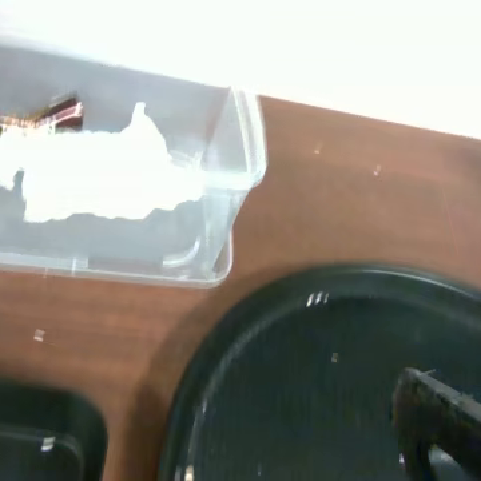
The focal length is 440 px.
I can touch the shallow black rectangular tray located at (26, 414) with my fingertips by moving 82 mm left, 106 mm down and 90 mm forward.
